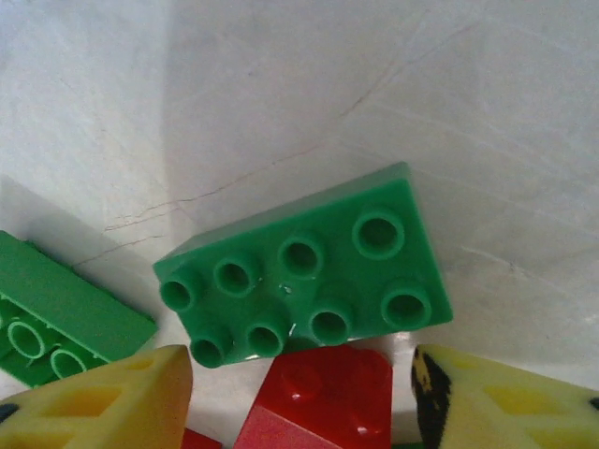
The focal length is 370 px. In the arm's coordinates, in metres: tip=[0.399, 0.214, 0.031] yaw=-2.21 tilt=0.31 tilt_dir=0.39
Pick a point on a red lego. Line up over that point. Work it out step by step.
Red lego: pixel (323, 398)
Going straight down, the gripper lands at: (301, 364)
Gap right in the picture ≈ 0.008 m
Gap up in the picture ≈ -0.002 m
Picture right, in the arm's axes = (cos(yaw), sin(yaw)) = (cos(-2.21), sin(-2.21)) = (-0.597, -0.803)
Picture up, in the arm's axes = (-sin(yaw), cos(yaw)) = (0.803, -0.597)
Move = gap right × picture right + gap up × picture up = 0.008 × (-0.597, -0.803) + (-0.002) × (0.803, -0.597) = (-0.006, -0.005) m
Goal = tip + move = (0.399, 0.214) + (-0.006, -0.005) = (0.393, 0.209) m
Distance to move = √((-0.006)² + (-0.005)²) = 0.008 m
Lined up to begin with (within 0.02 m)? 0.008 < 0.02, so yes
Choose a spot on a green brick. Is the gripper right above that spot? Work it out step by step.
Green brick: pixel (333, 267)
Going straight down, the gripper lands at: (301, 364)
Gap right in the picture ≈ 0.009 m
Gap up in the picture ≈ 0.029 m
Picture right, in the arm's axes = (cos(yaw), sin(yaw)) = (cos(-2.21), sin(-2.21)) = (-0.597, -0.803)
Picture up, in the arm's axes = (-sin(yaw), cos(yaw)) = (0.803, -0.597)
Move = gap right × picture right + gap up × picture up = 0.009 × (-0.597, -0.803) + 0.029 × (0.803, -0.597) = (0.018, -0.025) m
Goal = tip + move = (0.399, 0.214) + (0.018, -0.025) = (0.417, 0.189) m
Distance to move = √(0.018² + (-0.025)²) = 0.031 m
Lined up (within 0.02 m)? 0.031 ≥ 0.02, so no
